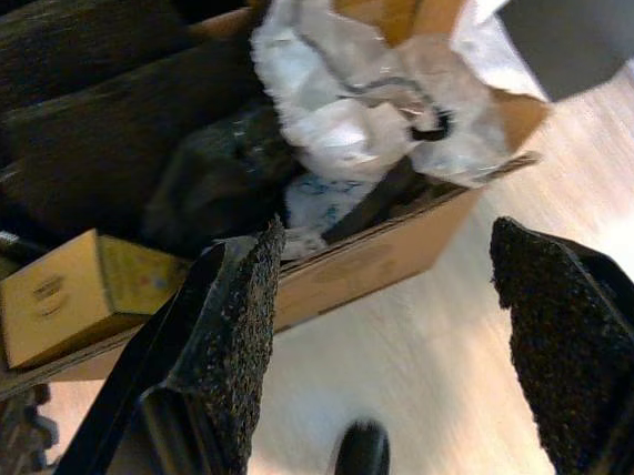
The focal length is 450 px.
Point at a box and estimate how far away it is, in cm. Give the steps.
Location: (98, 285)
Edge pixels: (69, 241), (107, 336)
Apparent size = √((107 − 69)² + (336 − 241)²) = 102 px
Real size ≈ 8.2 cm
Distance from the camera = focal length × real size / apparent size = 450 × 8.2 / 102 = 36.2 cm
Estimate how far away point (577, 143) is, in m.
0.745
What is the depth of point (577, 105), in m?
0.775
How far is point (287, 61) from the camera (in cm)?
32.4
